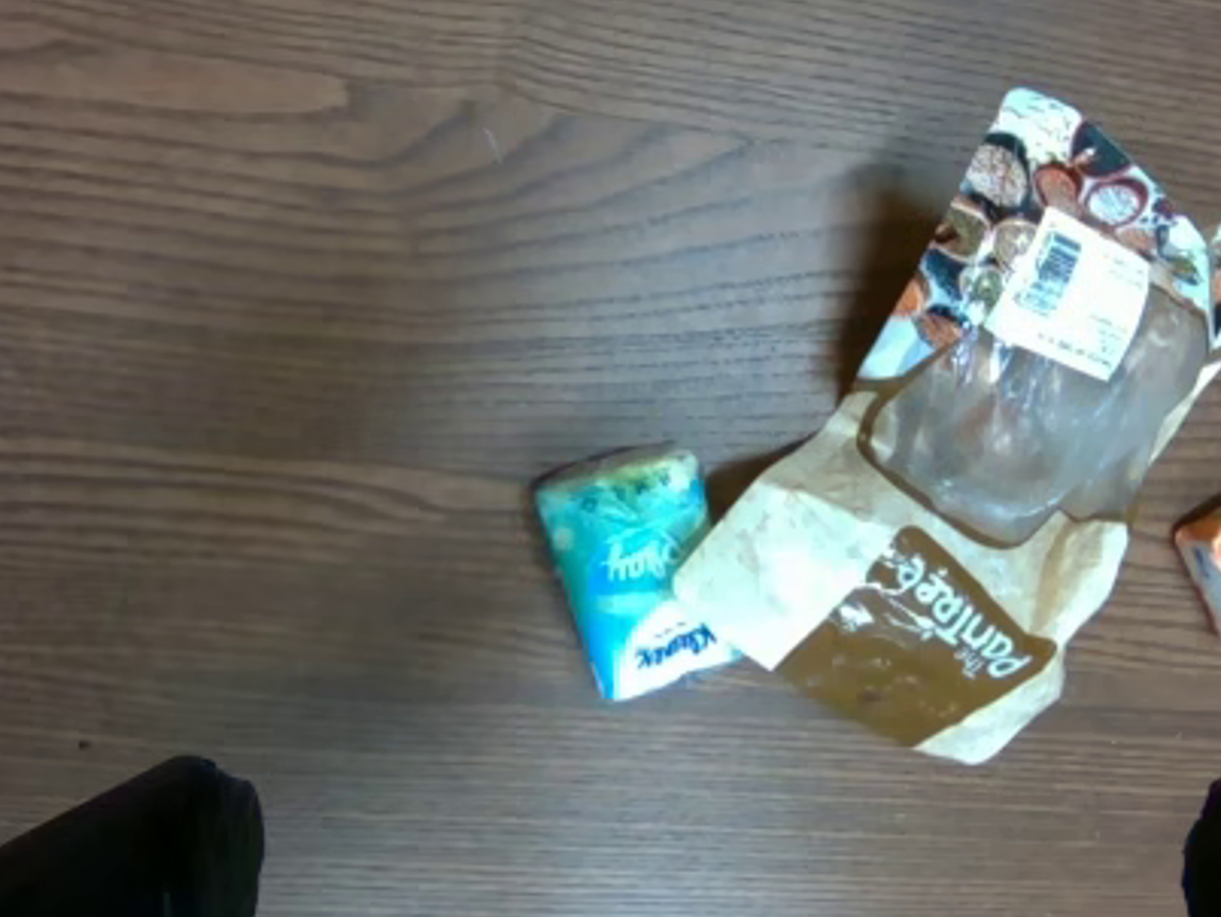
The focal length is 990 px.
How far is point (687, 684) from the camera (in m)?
0.350
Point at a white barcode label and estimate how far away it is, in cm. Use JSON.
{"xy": [1064, 314], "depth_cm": 29.5}
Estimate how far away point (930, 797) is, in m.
0.371
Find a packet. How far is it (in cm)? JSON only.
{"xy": [903, 569], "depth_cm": 30.5}
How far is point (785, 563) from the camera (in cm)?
30.3
